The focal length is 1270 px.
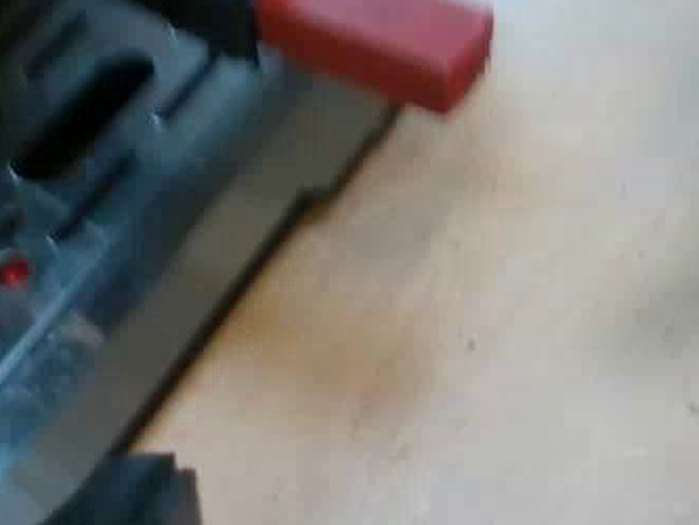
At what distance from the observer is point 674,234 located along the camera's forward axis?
0.399m

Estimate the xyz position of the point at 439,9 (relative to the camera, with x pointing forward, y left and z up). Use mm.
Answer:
(254, -18, 51)

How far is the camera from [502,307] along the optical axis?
1.275 ft

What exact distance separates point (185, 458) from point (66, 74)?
4.74 inches

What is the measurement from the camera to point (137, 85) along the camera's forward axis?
394 millimetres

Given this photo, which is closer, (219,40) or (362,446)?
(219,40)

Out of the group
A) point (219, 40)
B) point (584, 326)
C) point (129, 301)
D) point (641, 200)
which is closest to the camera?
point (219, 40)

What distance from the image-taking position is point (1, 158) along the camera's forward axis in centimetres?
37.3

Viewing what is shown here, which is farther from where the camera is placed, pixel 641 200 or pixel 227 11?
pixel 641 200

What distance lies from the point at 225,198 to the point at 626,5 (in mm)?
188

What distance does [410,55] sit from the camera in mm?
247

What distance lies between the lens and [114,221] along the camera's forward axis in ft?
1.163

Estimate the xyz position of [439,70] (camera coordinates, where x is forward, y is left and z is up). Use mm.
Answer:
(244, -17, 37)

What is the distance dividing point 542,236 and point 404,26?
16.5 cm

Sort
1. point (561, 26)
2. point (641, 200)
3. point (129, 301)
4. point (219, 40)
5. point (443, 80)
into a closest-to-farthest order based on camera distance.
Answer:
point (443, 80) < point (219, 40) < point (129, 301) < point (641, 200) < point (561, 26)

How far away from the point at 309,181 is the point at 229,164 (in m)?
0.036

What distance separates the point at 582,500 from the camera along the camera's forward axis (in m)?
0.346

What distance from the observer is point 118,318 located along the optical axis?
340mm

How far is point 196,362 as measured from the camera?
1.279 ft

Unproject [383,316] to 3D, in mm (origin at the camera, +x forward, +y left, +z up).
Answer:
(392, -10, -17)

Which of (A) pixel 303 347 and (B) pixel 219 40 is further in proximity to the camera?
(A) pixel 303 347

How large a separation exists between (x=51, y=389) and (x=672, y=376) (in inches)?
6.79

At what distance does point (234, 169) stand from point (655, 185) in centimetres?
14.1
